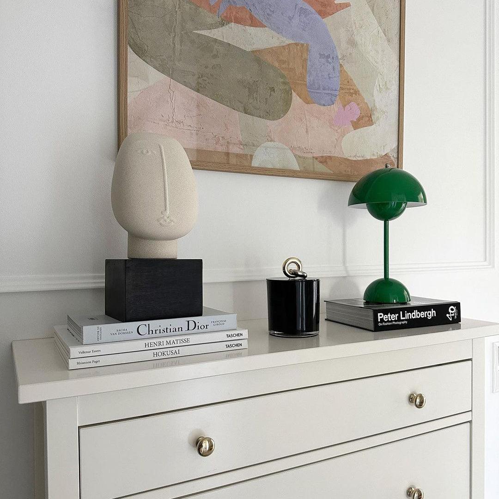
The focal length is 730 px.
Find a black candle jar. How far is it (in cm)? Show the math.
Location: (293, 303)
Endpoints: (292, 258), (294, 337)
Span in the image = sqrt((294 - 292)^2 + (337 - 258)^2) = 79 px
Actual span ≈ 14.3 cm
Distance from the camera = focal length * actual span / span in the image = 730 * 14.3 / 79 = 132.1 cm
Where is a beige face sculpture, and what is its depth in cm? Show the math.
Location: (154, 194)
Endpoints: (149, 133), (157, 257)
Span in the image = sqrt((157 - 149)^2 + (257 - 133)^2) = 124 px
Actual span ≈ 20.8 cm
Distance from the camera = focal length * actual span / span in the image = 730 * 20.8 / 124 = 122.5 cm
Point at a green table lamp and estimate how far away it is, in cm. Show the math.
Location: (386, 208)
Endpoints: (386, 302), (387, 163)
Span in the image = sqrt((387 - 386)^2 + (302 - 163)^2) = 139 px
Actual span ≈ 28.8 cm
Distance from the camera = focal length * actual span / span in the image = 730 * 28.8 / 139 = 151.3 cm
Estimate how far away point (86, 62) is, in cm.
139.8
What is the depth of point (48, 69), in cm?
136.6
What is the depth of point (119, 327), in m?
1.13
